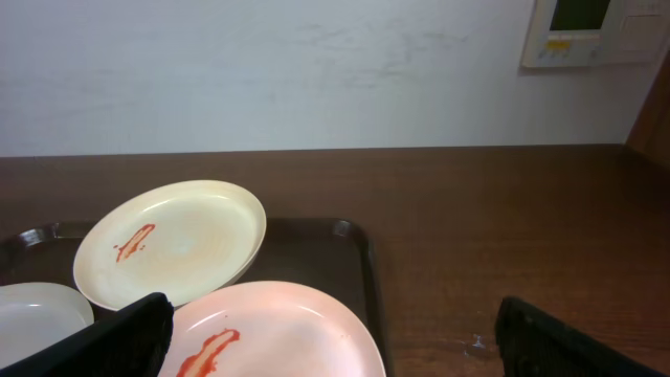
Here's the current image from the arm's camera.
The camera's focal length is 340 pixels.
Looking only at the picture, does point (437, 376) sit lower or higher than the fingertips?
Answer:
lower
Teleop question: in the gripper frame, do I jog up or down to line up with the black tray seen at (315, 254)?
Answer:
down
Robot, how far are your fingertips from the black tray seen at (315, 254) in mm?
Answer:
around 279mm
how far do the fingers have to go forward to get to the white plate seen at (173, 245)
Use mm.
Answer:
around 235mm
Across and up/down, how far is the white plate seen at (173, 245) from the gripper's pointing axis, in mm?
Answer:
174mm to the left, 139mm down
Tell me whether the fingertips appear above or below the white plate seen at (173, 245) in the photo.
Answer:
below
